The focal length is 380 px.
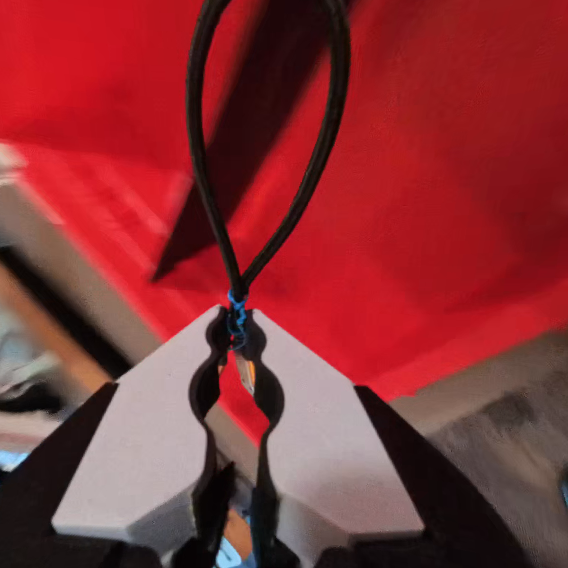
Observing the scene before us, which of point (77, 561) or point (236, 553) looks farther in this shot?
point (236, 553)

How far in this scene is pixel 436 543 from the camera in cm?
5.9

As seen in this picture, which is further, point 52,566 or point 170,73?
point 170,73

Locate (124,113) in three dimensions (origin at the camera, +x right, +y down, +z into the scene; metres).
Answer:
(-0.121, -0.122, 0.295)

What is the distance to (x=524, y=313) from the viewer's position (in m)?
0.167

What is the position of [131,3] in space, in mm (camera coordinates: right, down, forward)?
(-98, -170, 260)

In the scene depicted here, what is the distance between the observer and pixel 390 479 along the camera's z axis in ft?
0.229

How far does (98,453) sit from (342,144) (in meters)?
0.204

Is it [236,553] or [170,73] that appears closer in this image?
[170,73]

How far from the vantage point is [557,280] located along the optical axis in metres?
0.163

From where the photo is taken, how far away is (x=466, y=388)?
0.246m

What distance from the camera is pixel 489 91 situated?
0.190 metres

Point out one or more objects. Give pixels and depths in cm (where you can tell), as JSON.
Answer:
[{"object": "blue twist tie", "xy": [237, 323]}, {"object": "folded black cable", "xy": [195, 102]}, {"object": "red bin", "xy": [469, 142], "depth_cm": 19.9}]

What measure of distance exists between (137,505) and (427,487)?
53 millimetres

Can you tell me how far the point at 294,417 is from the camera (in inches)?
3.25

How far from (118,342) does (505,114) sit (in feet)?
1.567

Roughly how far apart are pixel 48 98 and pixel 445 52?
23.2cm

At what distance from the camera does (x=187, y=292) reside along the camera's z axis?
249 mm
